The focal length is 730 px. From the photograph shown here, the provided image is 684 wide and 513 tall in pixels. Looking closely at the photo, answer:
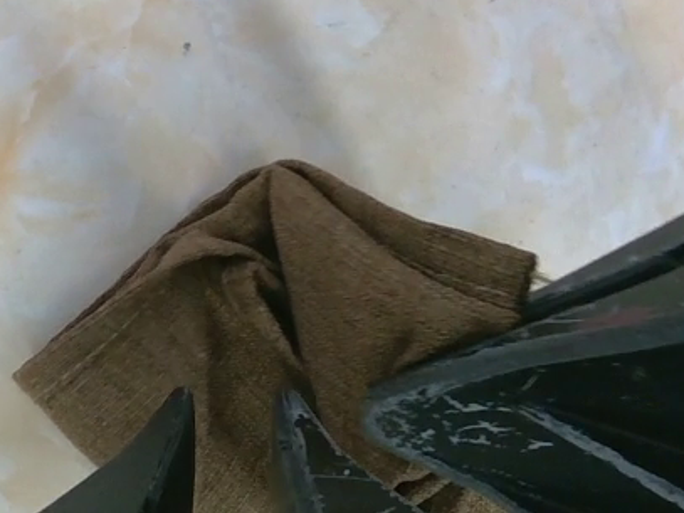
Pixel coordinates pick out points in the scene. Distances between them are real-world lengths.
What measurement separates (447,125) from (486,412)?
0.12 meters

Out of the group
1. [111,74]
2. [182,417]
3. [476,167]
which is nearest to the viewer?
[182,417]

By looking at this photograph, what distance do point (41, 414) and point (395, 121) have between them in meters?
0.13

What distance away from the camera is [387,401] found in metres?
0.14

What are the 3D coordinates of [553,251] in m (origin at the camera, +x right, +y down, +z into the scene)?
(0.066, -0.001, 0.244)

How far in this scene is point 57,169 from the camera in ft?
0.60

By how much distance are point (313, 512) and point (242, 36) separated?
0.495ft

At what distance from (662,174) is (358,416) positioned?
0.16 meters

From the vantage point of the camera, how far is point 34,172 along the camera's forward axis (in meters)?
0.18

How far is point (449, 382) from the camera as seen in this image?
0.13 m

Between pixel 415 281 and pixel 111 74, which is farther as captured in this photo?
pixel 111 74

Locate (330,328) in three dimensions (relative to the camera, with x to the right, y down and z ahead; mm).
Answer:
(-3, 15, 154)

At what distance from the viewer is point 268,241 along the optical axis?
172mm

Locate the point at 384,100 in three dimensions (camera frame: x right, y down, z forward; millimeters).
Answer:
(11, -46, 223)

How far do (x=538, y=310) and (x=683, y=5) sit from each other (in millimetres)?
188

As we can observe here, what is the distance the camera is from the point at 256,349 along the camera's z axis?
166 millimetres

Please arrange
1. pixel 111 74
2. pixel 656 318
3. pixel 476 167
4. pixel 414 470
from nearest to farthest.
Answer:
pixel 656 318
pixel 414 470
pixel 111 74
pixel 476 167

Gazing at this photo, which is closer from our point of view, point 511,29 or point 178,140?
point 178,140

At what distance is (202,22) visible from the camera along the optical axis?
0.20 m

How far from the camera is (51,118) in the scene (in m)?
0.18

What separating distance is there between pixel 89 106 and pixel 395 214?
92 mm

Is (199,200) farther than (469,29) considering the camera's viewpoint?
No

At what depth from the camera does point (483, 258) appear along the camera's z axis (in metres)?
0.14
